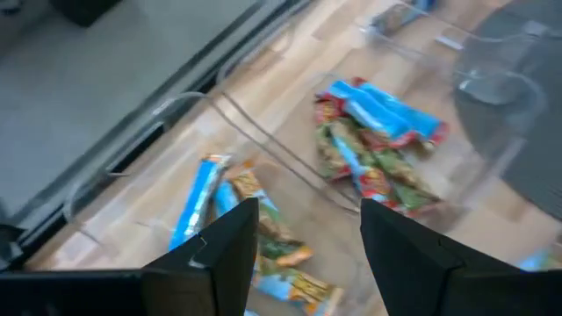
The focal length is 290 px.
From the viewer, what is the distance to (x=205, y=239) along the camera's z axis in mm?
72

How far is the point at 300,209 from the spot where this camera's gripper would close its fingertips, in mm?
226

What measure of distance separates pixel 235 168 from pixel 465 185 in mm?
270

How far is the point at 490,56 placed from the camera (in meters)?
0.378

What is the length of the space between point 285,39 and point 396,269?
1.503 feet

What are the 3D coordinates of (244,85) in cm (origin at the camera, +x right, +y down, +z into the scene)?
(-6.0, -11.6, 43.9)

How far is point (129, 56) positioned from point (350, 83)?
6.416 feet

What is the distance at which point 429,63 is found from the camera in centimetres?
39.3

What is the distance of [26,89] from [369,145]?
249.9cm

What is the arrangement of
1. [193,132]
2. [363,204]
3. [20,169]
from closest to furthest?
[363,204] < [193,132] < [20,169]

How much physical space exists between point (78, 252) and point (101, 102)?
1688 mm

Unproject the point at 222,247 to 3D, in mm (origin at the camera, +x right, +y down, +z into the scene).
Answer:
(-15, 21, 68)

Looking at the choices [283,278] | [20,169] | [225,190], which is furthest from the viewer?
[20,169]

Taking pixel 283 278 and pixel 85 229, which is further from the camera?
pixel 85 229

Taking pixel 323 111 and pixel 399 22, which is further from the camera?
pixel 399 22

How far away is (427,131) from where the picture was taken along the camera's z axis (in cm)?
31.6

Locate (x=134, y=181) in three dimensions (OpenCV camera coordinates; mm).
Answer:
(-206, 28, 392)

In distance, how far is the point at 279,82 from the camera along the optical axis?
430mm

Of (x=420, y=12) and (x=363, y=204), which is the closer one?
(x=363, y=204)

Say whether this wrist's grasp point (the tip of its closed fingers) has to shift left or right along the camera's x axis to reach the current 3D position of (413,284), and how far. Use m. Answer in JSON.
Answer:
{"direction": "right", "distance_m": 0.022}

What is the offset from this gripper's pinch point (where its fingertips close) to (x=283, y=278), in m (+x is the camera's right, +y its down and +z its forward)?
(-0.010, 0.098, 0.171)

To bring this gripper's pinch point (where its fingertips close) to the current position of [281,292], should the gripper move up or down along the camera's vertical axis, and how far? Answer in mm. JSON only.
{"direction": "down", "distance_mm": 109}

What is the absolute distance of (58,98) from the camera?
182.4 cm

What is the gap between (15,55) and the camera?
210.8 centimetres

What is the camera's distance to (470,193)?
0.304 m

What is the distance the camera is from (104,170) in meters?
0.410

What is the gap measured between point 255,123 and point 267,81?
78 mm
